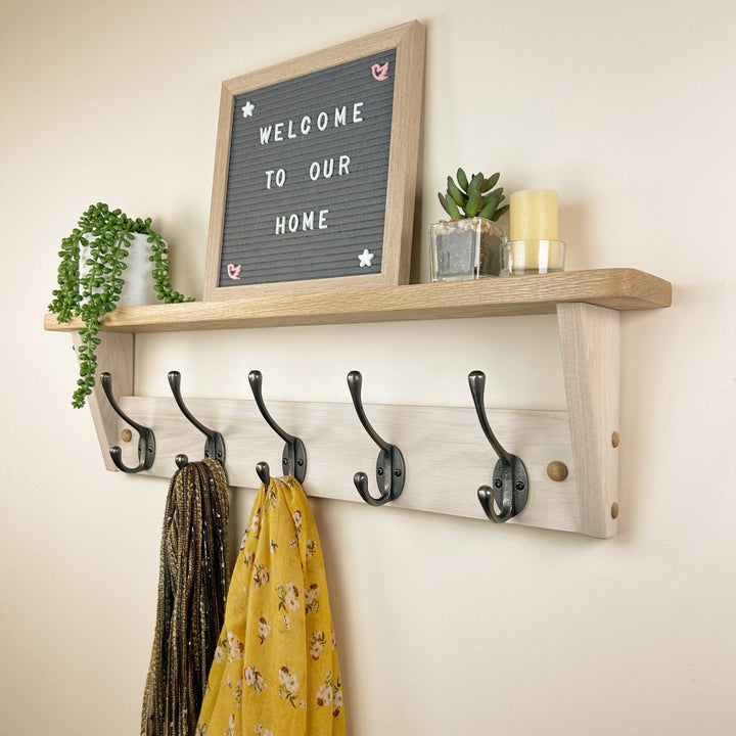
the glass planter box at x=465, y=248 grip opening (meters) = 0.08
physical length of the string of pearls plant at x=102, y=278 (meters) = 0.27
the white ceramic plant pot at x=132, y=273 longest dimension (meters) = 0.13
the yellow floral scarf at x=276, y=631 distance from lens (meters) = 1.37
the glass candle holder at x=532, y=257 tip-to-tip length (meters) = 0.07
the string of pearls plant at x=102, y=278 width estimate (meters) = 0.18
